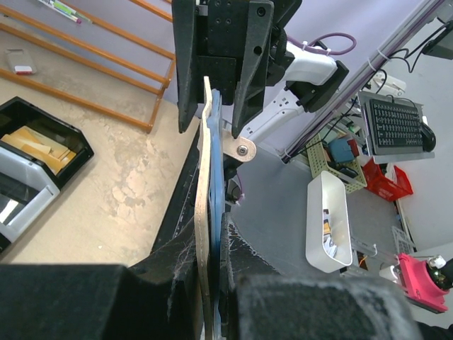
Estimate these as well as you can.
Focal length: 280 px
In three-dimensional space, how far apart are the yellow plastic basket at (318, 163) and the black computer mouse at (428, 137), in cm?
36.8
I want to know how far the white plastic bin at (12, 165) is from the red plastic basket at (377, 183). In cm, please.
322.7
